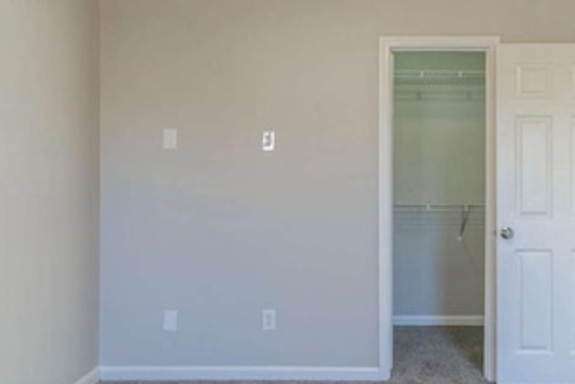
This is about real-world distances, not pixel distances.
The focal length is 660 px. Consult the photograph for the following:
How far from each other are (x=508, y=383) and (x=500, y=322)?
1.14ft

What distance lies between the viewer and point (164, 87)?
408cm

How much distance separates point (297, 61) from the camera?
12.9ft

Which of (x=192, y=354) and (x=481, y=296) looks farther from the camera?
(x=481, y=296)

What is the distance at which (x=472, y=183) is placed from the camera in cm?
538

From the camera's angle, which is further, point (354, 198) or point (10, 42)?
point (354, 198)

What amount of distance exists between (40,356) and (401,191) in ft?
9.84

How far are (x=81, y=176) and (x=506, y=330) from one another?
2.57 meters

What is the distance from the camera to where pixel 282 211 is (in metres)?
4.00

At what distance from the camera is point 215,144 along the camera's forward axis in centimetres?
404

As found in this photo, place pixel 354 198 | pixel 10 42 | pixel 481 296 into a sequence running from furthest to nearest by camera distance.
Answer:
pixel 481 296 > pixel 354 198 > pixel 10 42

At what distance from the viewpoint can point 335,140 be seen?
3920 mm

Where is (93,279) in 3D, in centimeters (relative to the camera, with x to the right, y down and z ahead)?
(-110, 50, 410)

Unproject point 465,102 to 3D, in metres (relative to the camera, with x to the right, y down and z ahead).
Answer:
(1.47, -0.74, 5.30)

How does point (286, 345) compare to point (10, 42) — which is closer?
point (10, 42)

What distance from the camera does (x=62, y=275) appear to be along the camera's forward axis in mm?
3773

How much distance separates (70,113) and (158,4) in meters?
0.83

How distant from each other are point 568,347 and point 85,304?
9.13ft

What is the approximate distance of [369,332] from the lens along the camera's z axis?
393cm

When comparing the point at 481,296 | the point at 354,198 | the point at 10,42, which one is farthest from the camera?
the point at 481,296

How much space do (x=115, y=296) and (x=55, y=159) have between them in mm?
957

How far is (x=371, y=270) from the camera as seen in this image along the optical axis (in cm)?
391

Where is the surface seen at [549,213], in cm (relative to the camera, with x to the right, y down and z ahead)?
(151, 13, 362)
